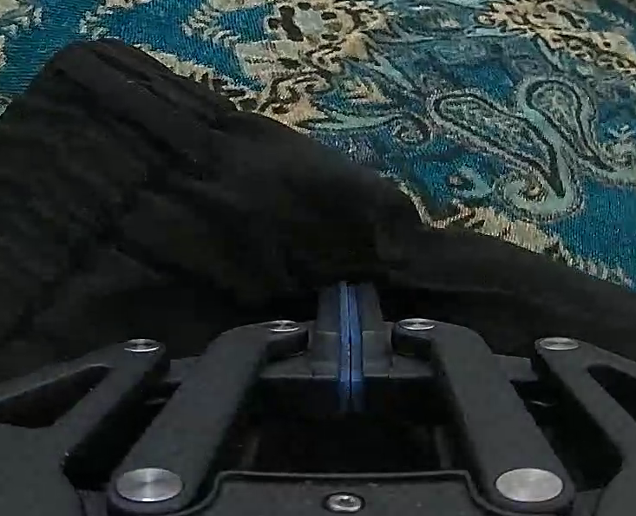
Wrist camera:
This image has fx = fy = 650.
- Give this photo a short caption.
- Gripper over dark cloth
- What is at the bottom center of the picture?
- A robotic gripper
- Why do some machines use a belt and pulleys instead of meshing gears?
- Belts can carry power between shafts that are far apart, and they run quietly and absorb shocks.
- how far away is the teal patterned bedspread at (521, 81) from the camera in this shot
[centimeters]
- 24.7 cm.
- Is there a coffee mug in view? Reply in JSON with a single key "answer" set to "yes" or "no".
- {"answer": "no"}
